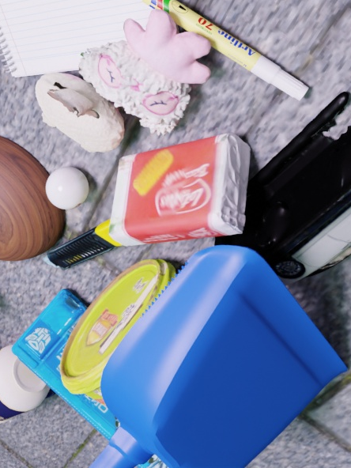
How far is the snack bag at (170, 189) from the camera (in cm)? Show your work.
Endpoints: (114, 192), (246, 192)
Real span ≈ 10.6 cm
Span in pixels = 246 - 114 = 132 px
Focal length ≈ 730 px
Distance from the camera = focal length · real span / span in pixels = 730 · 10.6 / 132 = 58.6 cm
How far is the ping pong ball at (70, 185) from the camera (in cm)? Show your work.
Endpoints: (45, 188), (90, 188)
Real span ≈ 4.2 cm
Span in pixels = 90 - 45 = 45 px
Distance from the camera = focal length · real span / span in pixels = 730 · 4.2 / 45 = 68.1 cm
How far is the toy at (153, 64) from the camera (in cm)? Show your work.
Endpoints: (84, 51), (180, 119)
Real span ≈ 8.8 cm
Span in pixels = √((180 - 84)² + (119 - 51)²) = 118 px
Distance from the camera = focal length · real span / span in pixels = 730 · 8.8 / 118 = 54.4 cm
